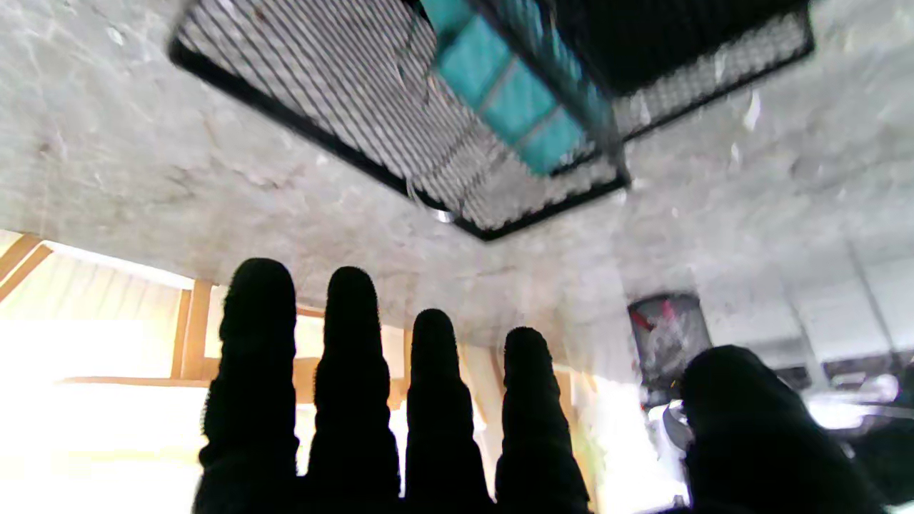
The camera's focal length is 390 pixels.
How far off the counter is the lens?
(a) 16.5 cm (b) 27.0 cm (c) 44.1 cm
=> a
